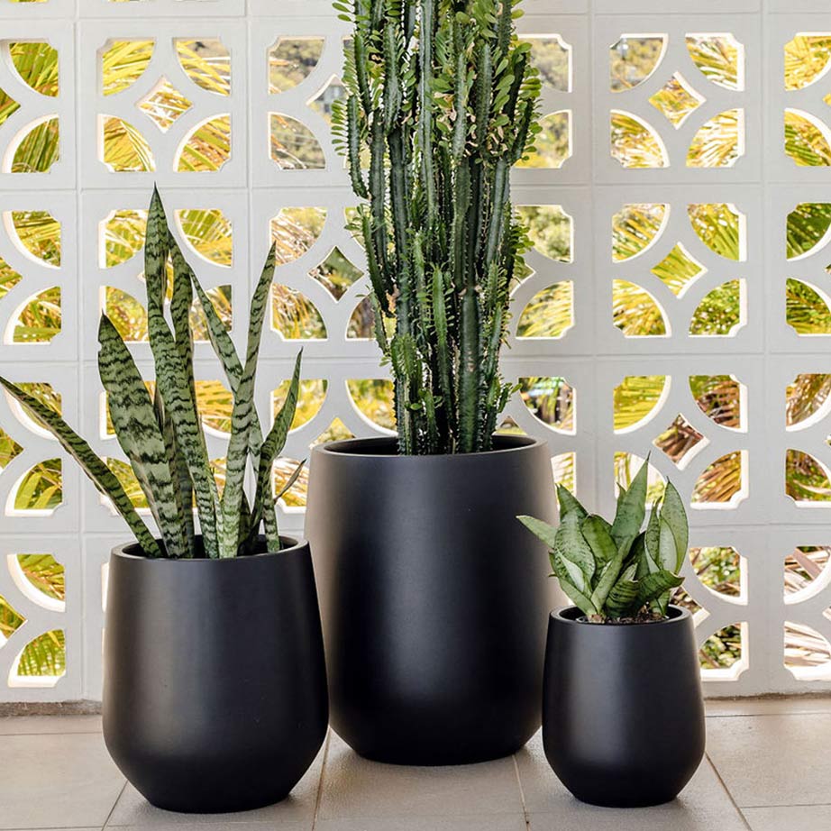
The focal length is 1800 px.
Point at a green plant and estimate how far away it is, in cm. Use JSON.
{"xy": [617, 552], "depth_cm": 269.4}
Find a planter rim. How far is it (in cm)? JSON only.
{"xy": [381, 441], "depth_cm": 304.4}
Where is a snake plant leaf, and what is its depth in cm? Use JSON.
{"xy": [177, 377], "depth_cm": 271.5}
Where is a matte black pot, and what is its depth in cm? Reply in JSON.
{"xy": [431, 596], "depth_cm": 281.3}
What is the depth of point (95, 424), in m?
3.238
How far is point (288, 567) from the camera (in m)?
2.694
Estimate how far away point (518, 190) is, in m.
3.228
